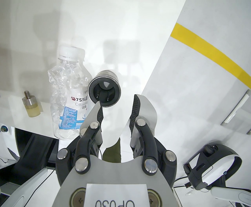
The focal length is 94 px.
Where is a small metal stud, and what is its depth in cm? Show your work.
Pixel: (32, 106)
Edge pixels: (25, 91), (36, 116)
Span in the image = √((36 - 25)² + (116 - 91)²) = 27 px
Real span ≈ 6.1 cm
Depth = focal length × real span / span in the image = 94 × 6.1 / 27 = 21.2 cm
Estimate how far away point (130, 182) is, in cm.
5.2
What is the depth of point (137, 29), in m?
0.163
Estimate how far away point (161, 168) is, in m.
0.063
